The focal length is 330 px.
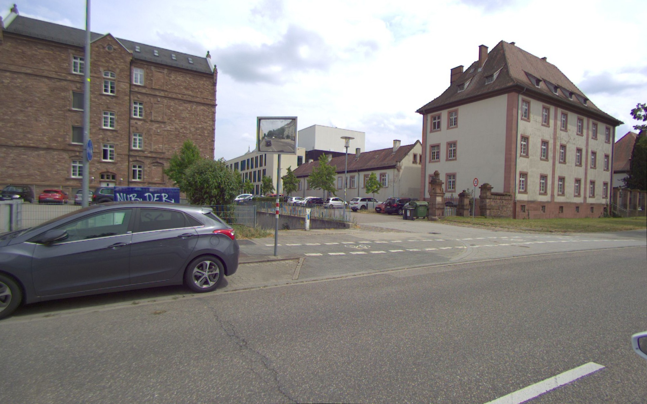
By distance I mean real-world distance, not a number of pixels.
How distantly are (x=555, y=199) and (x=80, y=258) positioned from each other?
41514mm

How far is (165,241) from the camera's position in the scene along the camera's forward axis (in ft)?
17.2

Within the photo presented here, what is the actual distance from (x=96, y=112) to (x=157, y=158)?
788cm

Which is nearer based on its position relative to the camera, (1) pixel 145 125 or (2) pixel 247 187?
(1) pixel 145 125

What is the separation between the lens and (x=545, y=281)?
21.1 ft

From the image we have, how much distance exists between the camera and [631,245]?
12458 millimetres

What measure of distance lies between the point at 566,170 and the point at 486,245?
33.2m

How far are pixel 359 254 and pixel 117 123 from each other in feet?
137

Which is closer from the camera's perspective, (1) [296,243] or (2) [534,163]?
(1) [296,243]

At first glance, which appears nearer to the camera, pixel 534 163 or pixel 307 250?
pixel 307 250

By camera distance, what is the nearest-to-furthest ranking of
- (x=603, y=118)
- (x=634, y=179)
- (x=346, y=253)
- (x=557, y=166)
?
(x=346, y=253)
(x=557, y=166)
(x=603, y=118)
(x=634, y=179)

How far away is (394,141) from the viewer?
46641 millimetres

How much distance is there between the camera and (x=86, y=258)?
4.65 metres

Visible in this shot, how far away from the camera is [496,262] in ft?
28.6

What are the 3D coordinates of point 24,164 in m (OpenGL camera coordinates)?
(-32.90, 4.25, -36.24)

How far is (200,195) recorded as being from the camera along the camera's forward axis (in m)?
13.2

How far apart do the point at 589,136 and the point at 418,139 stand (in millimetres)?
19569

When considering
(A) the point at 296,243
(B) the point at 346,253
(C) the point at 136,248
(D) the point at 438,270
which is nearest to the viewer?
(C) the point at 136,248

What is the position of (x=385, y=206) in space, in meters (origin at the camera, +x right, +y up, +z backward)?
(6.14, -0.19, -34.39)

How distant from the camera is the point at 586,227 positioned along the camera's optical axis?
65.2 ft

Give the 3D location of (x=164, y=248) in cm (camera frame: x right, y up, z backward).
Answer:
(-253, -66, -521)

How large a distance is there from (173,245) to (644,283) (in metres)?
8.81

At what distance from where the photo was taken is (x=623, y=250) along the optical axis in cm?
1109
